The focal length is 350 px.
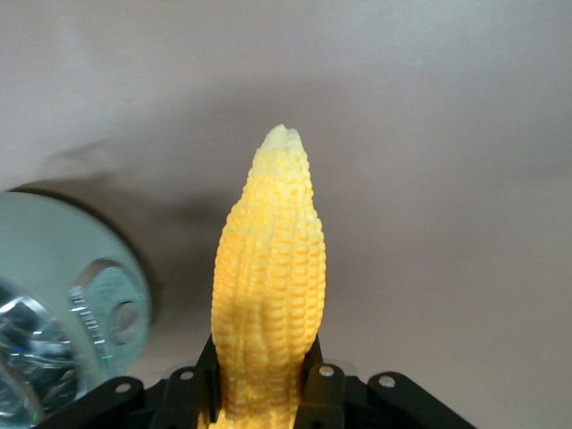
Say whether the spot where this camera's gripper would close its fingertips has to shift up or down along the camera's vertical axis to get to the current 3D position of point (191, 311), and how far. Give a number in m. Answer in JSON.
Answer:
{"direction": "down", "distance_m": 0.060}

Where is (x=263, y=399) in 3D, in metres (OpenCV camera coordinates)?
(-0.009, 0.065, 0.121)

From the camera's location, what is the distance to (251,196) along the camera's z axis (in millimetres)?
128

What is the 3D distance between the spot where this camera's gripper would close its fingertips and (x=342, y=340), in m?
0.292

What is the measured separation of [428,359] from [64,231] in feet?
1.436

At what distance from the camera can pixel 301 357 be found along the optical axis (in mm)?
126

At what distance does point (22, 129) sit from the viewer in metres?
0.353

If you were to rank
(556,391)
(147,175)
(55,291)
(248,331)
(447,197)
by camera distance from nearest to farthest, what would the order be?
(248,331)
(55,291)
(447,197)
(147,175)
(556,391)

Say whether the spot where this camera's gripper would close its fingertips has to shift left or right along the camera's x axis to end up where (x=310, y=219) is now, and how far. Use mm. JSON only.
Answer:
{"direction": "right", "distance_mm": 19}

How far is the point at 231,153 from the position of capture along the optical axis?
13.47 inches

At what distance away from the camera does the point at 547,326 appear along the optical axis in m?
0.390

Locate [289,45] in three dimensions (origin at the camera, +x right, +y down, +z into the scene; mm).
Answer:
(1, -147, 296)

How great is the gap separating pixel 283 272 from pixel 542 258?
35.6 centimetres

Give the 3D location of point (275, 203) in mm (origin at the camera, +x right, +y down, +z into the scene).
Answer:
(-4, -4, 124)

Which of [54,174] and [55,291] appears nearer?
[55,291]

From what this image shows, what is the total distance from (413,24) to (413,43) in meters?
0.014

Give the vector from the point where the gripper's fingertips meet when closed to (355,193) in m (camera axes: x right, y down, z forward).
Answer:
(0.078, -0.082, 0.183)

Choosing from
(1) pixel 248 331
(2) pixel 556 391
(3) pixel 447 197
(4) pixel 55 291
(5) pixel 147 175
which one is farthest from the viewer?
(2) pixel 556 391

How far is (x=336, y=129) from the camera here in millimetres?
322

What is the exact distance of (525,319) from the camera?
38.9 cm

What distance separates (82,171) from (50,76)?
0.094 meters

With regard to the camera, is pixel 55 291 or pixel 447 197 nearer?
pixel 55 291

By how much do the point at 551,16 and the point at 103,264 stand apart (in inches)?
17.69

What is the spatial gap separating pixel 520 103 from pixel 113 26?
36.4 cm

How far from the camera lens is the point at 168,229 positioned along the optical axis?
38.6 centimetres

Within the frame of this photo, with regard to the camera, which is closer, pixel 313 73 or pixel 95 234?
pixel 313 73

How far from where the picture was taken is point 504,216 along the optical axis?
341mm
